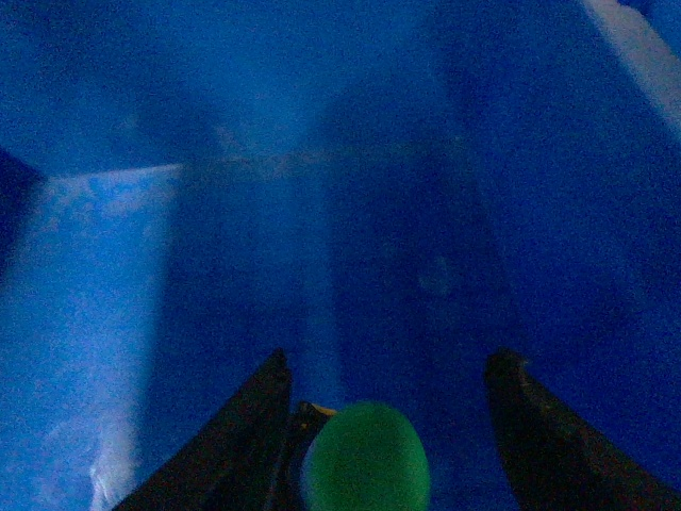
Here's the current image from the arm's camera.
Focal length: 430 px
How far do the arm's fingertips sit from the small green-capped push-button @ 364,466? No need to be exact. The fingertips are 1 in from the small green-capped push-button @ 364,466.
